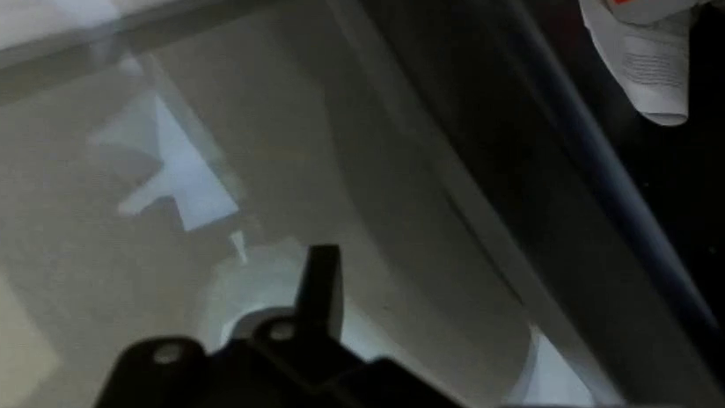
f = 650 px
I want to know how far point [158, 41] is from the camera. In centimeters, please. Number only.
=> 32.8
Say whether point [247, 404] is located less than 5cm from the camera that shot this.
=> no
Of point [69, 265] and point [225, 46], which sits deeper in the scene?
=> point [225, 46]
